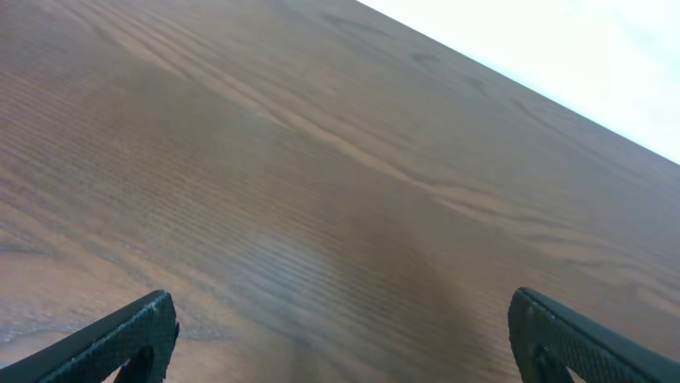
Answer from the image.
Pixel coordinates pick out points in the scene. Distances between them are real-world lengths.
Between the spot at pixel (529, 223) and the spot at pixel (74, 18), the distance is 47.2 cm.
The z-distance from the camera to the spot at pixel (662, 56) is 48.6 cm.
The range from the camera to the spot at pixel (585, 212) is 39.1 cm.
